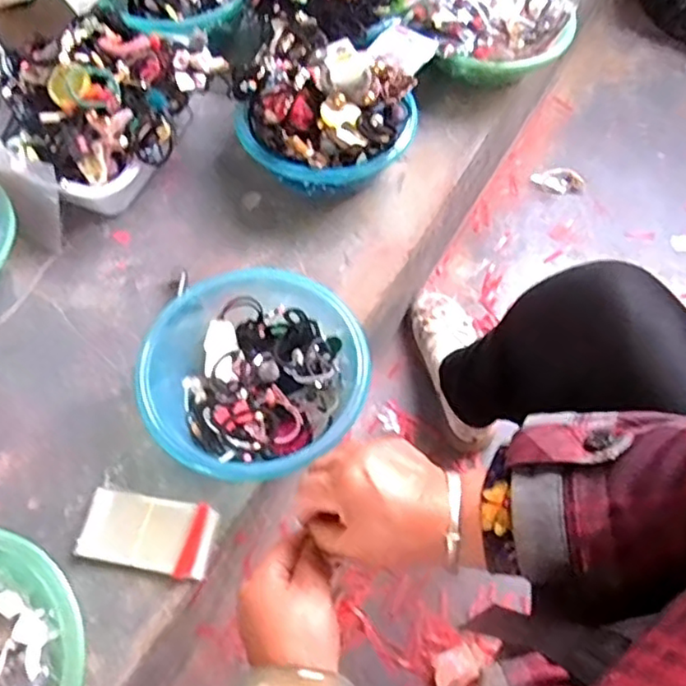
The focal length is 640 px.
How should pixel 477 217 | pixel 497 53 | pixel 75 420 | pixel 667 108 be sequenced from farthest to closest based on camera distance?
pixel 667 108, pixel 477 217, pixel 497 53, pixel 75 420

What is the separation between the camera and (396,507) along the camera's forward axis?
394 millimetres

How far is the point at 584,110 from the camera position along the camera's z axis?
47.93 inches

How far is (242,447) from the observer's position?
650 millimetres

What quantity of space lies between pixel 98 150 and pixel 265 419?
0.368m

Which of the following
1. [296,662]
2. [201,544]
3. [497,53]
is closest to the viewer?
[296,662]

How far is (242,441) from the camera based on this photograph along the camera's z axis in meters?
0.651

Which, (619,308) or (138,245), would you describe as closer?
(619,308)

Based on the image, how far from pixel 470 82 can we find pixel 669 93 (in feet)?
1.851

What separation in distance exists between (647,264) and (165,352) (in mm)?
791

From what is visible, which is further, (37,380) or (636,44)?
(636,44)

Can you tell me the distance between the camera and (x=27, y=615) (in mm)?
533

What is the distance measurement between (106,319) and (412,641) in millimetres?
519

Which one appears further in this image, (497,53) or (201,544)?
(497,53)

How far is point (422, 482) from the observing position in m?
0.407

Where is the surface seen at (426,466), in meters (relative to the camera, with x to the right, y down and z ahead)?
(0.055, 0.081, 0.419)

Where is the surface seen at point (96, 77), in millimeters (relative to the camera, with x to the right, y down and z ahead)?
(-291, -313, 754)

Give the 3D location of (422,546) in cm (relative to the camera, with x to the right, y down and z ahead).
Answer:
(4.8, 12.4, 38.9)

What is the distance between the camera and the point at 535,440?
0.387 m

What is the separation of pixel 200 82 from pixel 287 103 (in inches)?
4.52

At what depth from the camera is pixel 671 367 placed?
444 mm

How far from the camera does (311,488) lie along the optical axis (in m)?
0.412

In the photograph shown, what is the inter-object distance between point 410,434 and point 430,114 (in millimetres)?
453
